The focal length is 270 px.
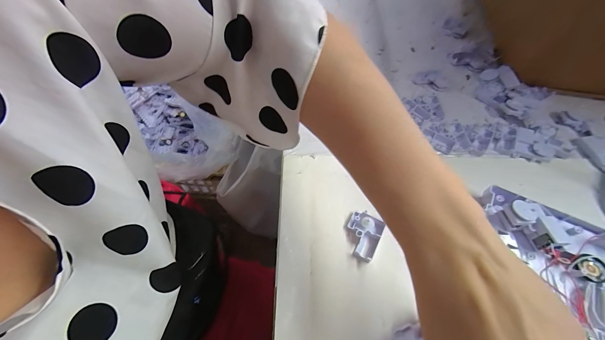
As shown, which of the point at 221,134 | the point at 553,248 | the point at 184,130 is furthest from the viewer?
the point at 184,130

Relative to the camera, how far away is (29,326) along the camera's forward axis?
0.590ft

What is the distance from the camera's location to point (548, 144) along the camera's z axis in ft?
1.13

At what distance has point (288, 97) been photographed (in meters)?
0.21

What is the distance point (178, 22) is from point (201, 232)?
290 mm

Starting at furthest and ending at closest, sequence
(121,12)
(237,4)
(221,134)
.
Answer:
(221,134)
(237,4)
(121,12)

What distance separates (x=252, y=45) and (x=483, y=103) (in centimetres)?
36.9

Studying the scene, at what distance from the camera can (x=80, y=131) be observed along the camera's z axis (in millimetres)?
169

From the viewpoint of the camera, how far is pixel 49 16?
146 millimetres

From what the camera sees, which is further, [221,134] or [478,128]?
[221,134]

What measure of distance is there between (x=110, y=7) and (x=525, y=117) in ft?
1.56

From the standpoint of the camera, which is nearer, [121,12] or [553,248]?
[121,12]

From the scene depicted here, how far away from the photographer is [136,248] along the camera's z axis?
0.22m

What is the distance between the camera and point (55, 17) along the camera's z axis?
0.15m

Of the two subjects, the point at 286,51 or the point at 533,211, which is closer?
the point at 286,51

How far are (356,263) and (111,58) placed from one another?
264 mm

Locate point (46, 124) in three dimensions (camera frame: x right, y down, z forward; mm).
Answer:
(-150, -27, 155)

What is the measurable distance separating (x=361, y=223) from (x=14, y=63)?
0.912 feet

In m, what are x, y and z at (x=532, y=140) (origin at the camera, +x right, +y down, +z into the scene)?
(0.303, -0.039, 0.350)

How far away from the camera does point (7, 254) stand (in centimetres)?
16.7

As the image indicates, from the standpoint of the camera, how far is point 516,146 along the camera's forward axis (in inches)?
13.65

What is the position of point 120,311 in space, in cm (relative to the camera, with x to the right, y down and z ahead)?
(-15.4, 11.9, 22.3)
